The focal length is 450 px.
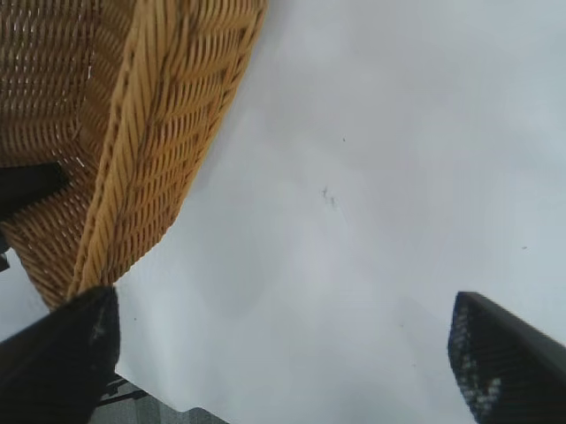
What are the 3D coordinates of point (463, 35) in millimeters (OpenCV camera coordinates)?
(99, -92, 254)

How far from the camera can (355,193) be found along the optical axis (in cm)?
30.8

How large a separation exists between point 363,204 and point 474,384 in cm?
20.0

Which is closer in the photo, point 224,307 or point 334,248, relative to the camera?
point 334,248

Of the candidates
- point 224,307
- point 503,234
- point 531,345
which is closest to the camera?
point 531,345

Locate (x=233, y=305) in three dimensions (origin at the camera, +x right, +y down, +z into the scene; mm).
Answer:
(-47, 92, 402)

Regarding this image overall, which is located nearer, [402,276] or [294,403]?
[402,276]

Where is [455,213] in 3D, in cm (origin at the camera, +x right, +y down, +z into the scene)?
(9.9, 0.7, 26.7)

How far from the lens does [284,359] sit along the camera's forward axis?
37.3 cm

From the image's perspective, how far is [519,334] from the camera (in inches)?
3.74

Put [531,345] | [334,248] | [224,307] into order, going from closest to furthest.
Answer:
[531,345] → [334,248] → [224,307]

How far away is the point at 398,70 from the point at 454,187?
80mm

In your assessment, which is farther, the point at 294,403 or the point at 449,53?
the point at 294,403

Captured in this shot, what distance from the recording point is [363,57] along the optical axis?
0.293 m

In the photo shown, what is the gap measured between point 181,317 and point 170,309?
1.9 cm

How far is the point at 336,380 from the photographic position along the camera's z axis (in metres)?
0.340

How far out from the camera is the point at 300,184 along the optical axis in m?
0.337

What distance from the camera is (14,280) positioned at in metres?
0.732

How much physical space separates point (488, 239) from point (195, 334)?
30.1 cm

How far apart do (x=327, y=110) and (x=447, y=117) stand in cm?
8.3

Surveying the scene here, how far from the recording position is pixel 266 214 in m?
0.363

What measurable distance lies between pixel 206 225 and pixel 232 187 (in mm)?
51

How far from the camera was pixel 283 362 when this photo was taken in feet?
1.230
